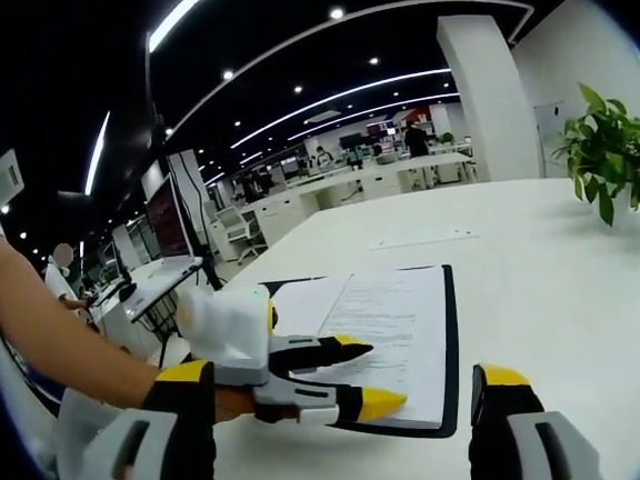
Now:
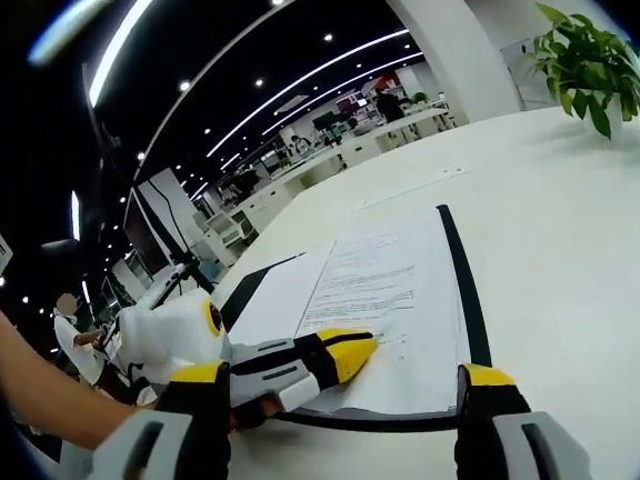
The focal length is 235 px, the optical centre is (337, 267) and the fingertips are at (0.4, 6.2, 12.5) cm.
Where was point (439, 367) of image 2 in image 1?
[428, 392]
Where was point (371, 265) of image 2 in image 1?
[380, 305]
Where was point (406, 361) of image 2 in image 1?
[403, 383]
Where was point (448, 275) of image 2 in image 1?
[440, 328]
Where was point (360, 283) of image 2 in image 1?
[369, 319]
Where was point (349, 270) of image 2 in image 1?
[361, 305]
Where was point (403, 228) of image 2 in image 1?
[411, 279]
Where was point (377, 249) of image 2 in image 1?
[386, 292]
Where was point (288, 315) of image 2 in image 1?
[302, 331]
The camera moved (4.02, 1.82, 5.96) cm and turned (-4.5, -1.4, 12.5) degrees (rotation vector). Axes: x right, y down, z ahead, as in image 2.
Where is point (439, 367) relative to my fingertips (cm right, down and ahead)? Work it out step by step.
Same point in image 1: (428, 392)
Lens distortion: too large to triangulate
Depth ≈ 14.7 cm
Right of the camera ≈ 7.3 cm
Down from the camera ≈ 7.2 cm
From the fingertips = (right, down, depth) - fingertips = (7.3, 7.2, 14.7) - (0.4, 6.2, 12.5) = (6.9, 1.0, 2.2) cm
If I closed now, would that point be between the fingertips? no
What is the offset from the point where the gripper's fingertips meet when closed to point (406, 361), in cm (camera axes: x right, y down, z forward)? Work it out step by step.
Same point in image 1: (403, 383)
Lens distortion: too large to triangulate
Depth ≈ 16.6 cm
Right of the camera ≈ 5.3 cm
Down from the camera ≈ 7.3 cm
From the fingertips = (right, down, depth) - fingertips = (5.3, 7.3, 16.6) - (0.4, 6.2, 12.5) = (4.9, 1.1, 4.1) cm
If I closed now, would that point be between the fingertips? no
